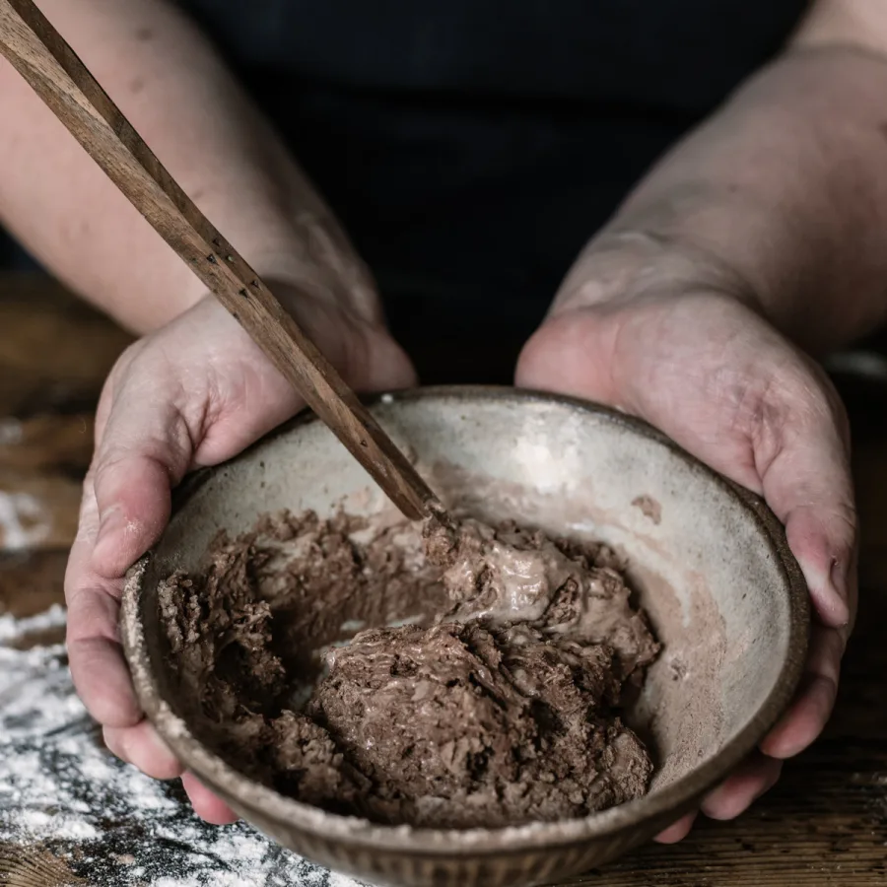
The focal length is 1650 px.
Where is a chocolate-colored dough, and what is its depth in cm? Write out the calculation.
Pixel: (416, 683)
Edge pixels: (168, 632), (621, 699)
Apparent span = sqrt((621 - 168)^2 + (699 - 632)^2) = 458 px
True span ≈ 13.6 cm
Distance from the camera = focal length * true span / apparent span = 1650 * 13.6 / 458 = 49.0 cm
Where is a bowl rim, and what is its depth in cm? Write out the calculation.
Pixel: (505, 834)
Edge pixels: (155, 725), (805, 637)
Apparent span = sqrt((805 - 155)^2 + (725 - 637)^2) = 656 px
True span ≈ 16.6 cm
Distance from the camera = focal length * true span / apparent span = 1650 * 16.6 / 656 = 41.8 cm
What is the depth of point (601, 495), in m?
0.546
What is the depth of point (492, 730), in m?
0.464
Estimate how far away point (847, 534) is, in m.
0.477
